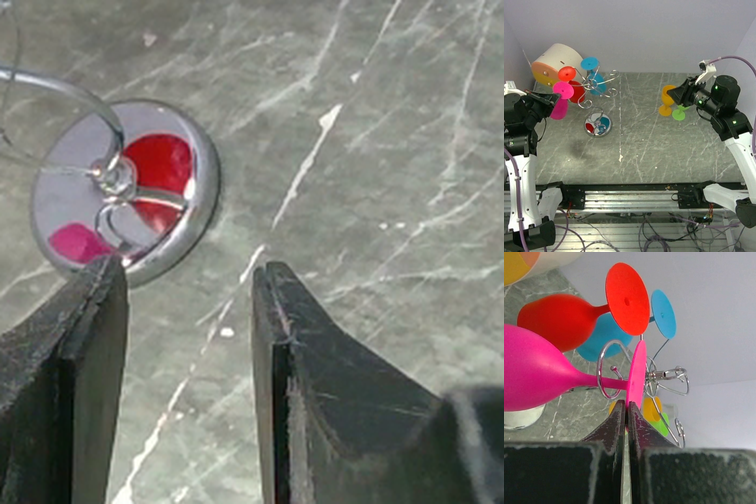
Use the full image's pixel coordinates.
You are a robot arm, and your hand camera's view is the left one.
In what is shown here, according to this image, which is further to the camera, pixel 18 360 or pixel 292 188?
pixel 292 188

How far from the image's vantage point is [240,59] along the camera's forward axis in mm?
635

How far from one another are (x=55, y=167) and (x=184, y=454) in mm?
217

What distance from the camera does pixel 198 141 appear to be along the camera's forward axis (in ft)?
1.968

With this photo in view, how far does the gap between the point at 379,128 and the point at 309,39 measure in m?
0.097

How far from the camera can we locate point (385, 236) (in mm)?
544

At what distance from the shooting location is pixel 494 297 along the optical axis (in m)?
0.508

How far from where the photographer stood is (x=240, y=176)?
597 millimetres

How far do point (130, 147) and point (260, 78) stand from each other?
0.108m

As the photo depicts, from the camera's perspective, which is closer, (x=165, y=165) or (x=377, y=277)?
(x=377, y=277)

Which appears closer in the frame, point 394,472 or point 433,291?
point 394,472

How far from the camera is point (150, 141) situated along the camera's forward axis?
0.609m

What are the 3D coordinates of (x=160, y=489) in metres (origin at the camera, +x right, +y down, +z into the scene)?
(-0.056, 0.144, 0.534)

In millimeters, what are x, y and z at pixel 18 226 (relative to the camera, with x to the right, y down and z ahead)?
(-179, -20, 647)

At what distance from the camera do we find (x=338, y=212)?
56.1cm

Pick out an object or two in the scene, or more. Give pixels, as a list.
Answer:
- wine glass rack (124, 184)

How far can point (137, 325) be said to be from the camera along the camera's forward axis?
58.0 centimetres

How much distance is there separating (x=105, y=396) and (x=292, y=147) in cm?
47.8
